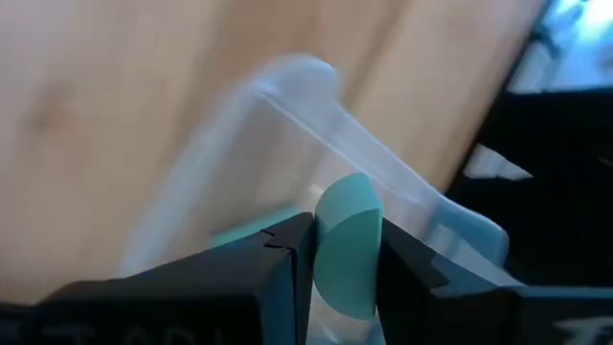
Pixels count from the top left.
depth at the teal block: 8.2 centimeters
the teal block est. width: 1.6 centimeters
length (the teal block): 4.2 centimeters
